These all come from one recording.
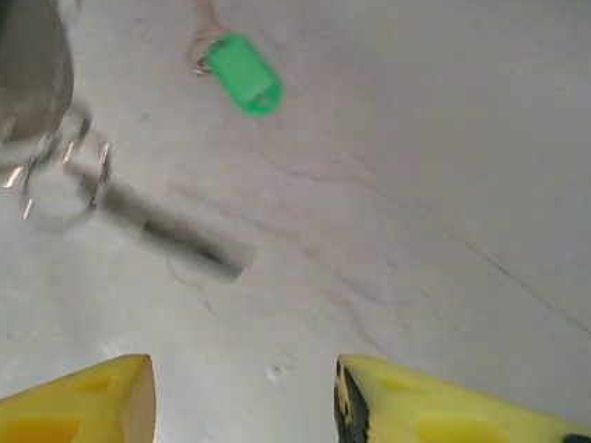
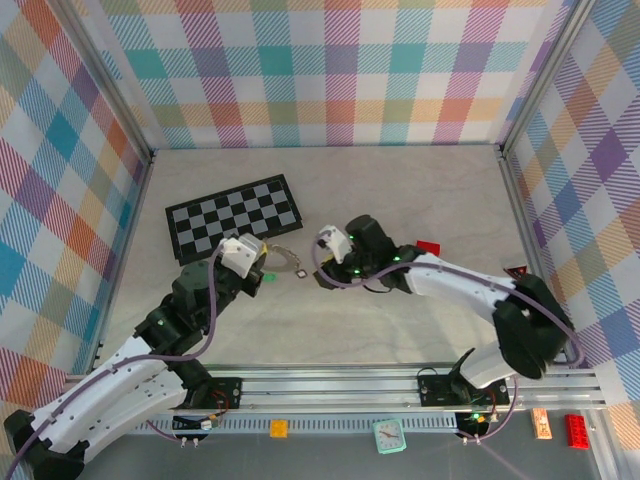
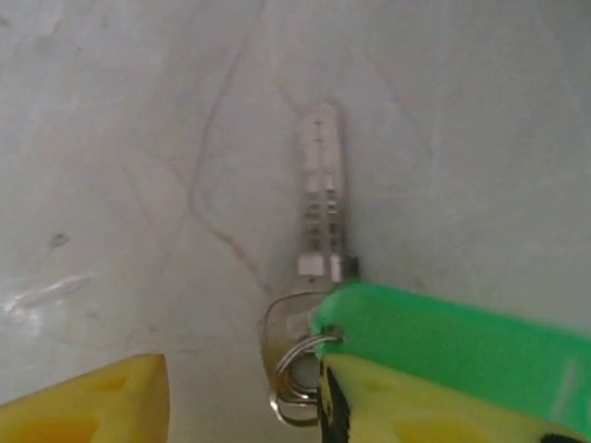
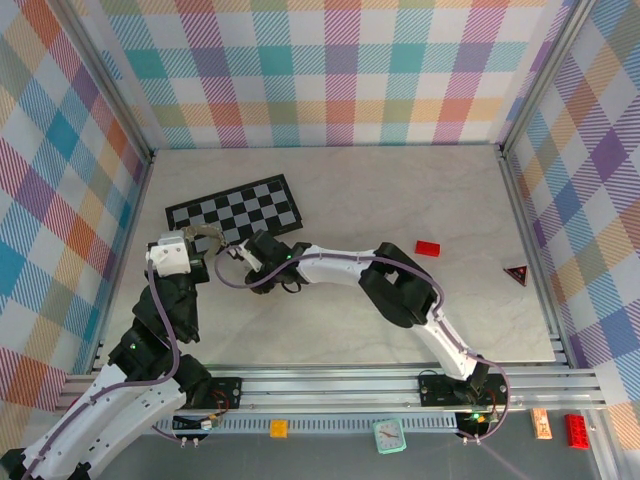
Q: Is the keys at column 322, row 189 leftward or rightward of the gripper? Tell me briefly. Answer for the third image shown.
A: Right.
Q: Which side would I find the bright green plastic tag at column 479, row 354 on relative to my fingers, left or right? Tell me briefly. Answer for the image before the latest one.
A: My answer: right.
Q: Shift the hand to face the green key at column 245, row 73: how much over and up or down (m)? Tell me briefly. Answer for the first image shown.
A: Translate 0.002 meters right and 0.002 meters up.
